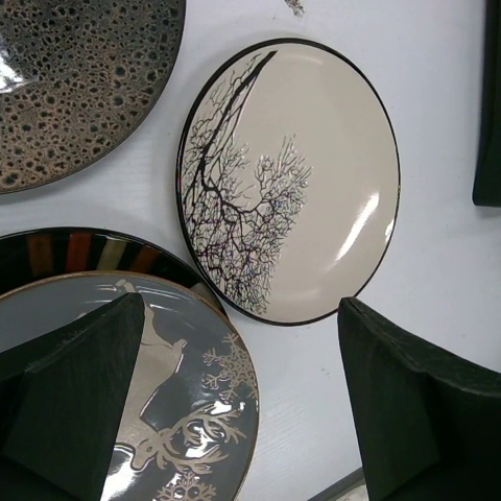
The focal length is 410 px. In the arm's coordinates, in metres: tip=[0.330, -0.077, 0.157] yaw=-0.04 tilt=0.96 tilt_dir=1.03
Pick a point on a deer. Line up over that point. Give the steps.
Deer: pixel (157, 382)
Where the gripper would land: (140, 272)
Offset right in the image ≈ 0.014 m
Offset up in the image ≈ -0.075 m
Image right, in the arm's axes = (cos(yaw), sin(yaw)) = (cos(-0.04), sin(-0.04)) = (0.999, -0.040)
Image up, in the arm's axes = (-sin(yaw), cos(yaw)) = (0.040, 0.999)
Move = offset right × image right + offset up × image up = 0.014 × (0.999, -0.040) + (-0.075) × (0.040, 0.999) = (0.011, -0.075) m
New position = tip + move = (0.330, -0.077) + (0.011, -0.075) = (0.341, -0.152) m
Length of the move = √(0.011² + (-0.075)²) = 0.076 m
Lined up before the move (within 0.02 m)? 0.076 ≥ 0.02, so no
